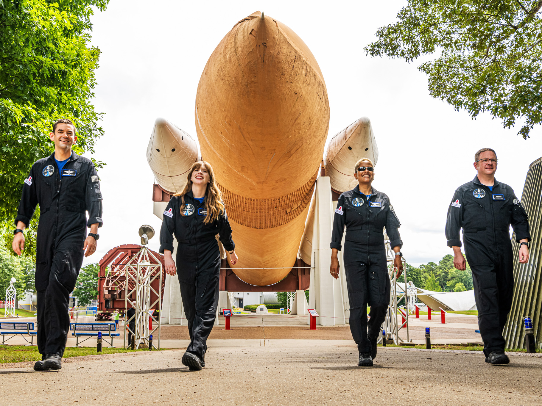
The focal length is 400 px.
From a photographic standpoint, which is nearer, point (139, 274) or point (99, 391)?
point (99, 391)

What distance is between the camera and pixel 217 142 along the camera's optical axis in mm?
6248

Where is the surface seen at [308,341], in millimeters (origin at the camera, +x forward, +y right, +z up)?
(9403, 900, -3289)

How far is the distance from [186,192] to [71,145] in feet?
3.43

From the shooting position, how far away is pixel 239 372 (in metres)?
2.76

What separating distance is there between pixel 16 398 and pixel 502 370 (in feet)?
10.1

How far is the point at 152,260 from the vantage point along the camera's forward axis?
2753cm

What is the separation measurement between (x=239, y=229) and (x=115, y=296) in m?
20.8

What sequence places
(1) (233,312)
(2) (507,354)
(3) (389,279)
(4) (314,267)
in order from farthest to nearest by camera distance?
(1) (233,312), (4) (314,267), (2) (507,354), (3) (389,279)

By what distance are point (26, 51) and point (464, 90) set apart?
893 centimetres

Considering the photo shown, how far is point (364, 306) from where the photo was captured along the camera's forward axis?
3622 mm

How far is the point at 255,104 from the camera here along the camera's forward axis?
538 cm

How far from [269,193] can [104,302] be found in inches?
925

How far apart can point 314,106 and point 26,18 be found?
591cm

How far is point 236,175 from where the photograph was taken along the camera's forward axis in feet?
22.7

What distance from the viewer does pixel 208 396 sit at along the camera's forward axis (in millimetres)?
1917

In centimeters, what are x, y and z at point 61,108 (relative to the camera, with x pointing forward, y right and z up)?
(892, -475, 214)

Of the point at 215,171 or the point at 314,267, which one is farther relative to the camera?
the point at 314,267

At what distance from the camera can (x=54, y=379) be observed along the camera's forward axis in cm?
242

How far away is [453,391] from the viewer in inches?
81.0

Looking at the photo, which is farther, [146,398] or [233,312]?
[233,312]

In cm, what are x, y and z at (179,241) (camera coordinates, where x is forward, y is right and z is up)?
(342, -80, -34)

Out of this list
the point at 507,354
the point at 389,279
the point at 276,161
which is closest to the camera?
the point at 389,279
